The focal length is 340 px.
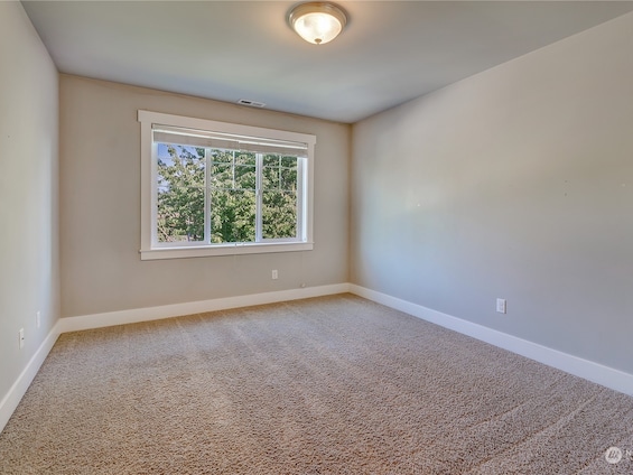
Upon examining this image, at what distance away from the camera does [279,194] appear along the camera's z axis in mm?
4506

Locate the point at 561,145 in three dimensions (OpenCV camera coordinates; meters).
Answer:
(1.84, -0.69, 2.50)

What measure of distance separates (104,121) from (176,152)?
698mm

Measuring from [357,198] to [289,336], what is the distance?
231 centimetres

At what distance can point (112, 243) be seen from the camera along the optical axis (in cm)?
354

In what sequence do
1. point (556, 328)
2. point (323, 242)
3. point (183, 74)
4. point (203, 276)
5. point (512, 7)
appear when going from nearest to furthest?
point (512, 7)
point (556, 328)
point (183, 74)
point (203, 276)
point (323, 242)

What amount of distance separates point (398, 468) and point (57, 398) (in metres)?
2.08

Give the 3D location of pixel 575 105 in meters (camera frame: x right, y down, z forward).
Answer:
(1.88, -0.96, 2.42)

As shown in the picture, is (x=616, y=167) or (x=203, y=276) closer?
(x=616, y=167)

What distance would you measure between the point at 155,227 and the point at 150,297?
0.75 metres

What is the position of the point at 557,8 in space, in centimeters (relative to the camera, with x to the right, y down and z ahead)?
(151, -144, 209)

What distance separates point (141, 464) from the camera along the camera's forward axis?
5.24 feet

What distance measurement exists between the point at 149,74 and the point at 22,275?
202 centimetres

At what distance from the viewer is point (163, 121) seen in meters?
3.68

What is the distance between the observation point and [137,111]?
357 cm

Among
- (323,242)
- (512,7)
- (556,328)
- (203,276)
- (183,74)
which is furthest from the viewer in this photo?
(323,242)

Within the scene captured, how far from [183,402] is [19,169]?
1785 mm

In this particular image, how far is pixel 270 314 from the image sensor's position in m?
3.94

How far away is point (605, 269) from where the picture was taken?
7.49 ft

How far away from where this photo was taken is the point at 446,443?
171cm

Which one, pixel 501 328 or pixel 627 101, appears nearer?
pixel 627 101

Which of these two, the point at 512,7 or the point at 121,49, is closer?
the point at 512,7

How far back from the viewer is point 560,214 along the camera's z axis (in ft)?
8.25
